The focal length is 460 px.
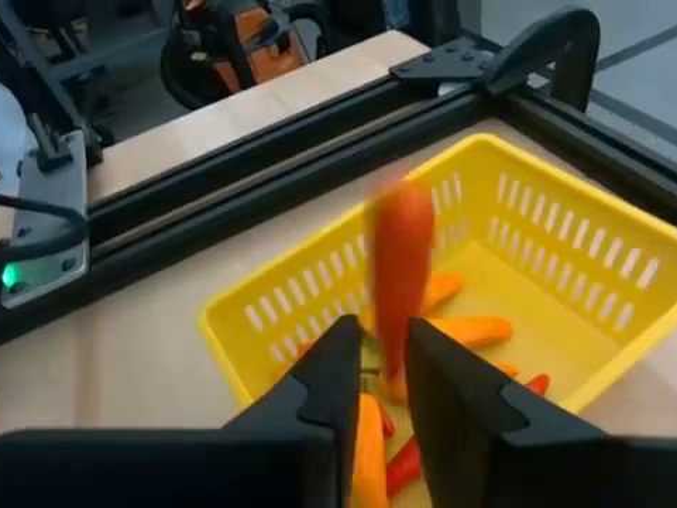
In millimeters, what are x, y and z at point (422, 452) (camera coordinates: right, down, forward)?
(17, 39, 90)

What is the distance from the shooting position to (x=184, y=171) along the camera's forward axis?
12.41 inches

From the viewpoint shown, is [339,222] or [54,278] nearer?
[339,222]

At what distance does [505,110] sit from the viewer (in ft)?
0.99

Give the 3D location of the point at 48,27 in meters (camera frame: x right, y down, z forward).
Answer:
(-1.589, -1.242, 2.507)

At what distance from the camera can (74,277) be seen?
266 millimetres

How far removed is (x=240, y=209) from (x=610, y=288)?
202mm

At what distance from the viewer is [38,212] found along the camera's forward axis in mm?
302

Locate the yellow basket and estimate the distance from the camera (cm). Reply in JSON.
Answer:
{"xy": [624, 240], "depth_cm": 17.0}

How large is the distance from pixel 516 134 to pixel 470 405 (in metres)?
0.27

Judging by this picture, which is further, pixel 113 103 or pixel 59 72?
pixel 113 103

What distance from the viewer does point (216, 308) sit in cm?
17.7

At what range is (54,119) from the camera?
204.1 centimetres

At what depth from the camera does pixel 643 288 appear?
0.561 feet

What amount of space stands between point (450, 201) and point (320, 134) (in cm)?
13.9

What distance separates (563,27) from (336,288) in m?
0.24

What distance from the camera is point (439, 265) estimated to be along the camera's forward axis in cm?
23.3

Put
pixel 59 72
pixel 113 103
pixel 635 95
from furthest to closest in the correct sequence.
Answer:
pixel 113 103 → pixel 59 72 → pixel 635 95
